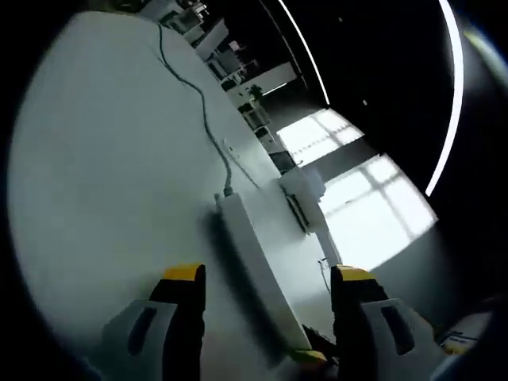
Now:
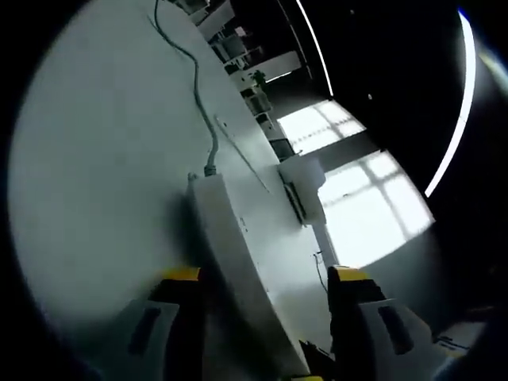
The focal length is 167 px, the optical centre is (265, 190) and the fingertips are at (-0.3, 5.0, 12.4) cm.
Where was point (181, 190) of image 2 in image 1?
[211, 209]
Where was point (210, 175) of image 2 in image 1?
[229, 195]
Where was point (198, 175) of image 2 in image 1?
[221, 195]
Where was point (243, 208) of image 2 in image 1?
[253, 222]
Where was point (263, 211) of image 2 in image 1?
[268, 223]
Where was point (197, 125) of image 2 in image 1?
[207, 151]
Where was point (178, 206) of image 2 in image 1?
[210, 222]
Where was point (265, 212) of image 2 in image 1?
[270, 224]
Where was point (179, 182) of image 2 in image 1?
[204, 202]
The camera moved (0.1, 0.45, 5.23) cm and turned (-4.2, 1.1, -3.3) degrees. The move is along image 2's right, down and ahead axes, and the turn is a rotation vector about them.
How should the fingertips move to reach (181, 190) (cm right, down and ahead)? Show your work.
Match in image 1: (211, 209)
Lens distortion: too large to triangulate
Depth ≈ 14.0 cm
Right of the camera ≈ -7.7 cm
Down from the camera ≈ 0.1 cm
Offset = (right, down, depth) - fingertips = (-7.7, 0.1, 14.0) - (-0.3, 5.0, 12.4) = (-7.4, -4.9, 1.6) cm
Is that point where the fingertips would close? no
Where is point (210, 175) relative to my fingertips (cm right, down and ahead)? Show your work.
Match in image 1: (229, 195)
Lens distortion: small
Without the rotation = (229, 195) rotated by (4.2, -1.1, 3.3) degrees = (226, 181)
Disparity in x = 226 - 210 = 16 px
Pixels from centre = 226 - 265 = -39 px
Depth = (focal length × move right - pixels from centre × move ahead) / disparity = (167 × 0.1 - (-39) × 5.23) / 16 = (16.7 - (-203.97)) / 16 = 220.67 / 16 = 13.8 cm
Right of the camera ≈ -4.7 cm
Down from the camera ≈ -1.3 cm
Offset = (right, down, depth) - fingertips = (-4.7, -1.3, 13.8) - (-0.3, 5.0, 12.4) = (-4.4, -6.3, 1.4) cm
Is that point where the fingertips would close? no
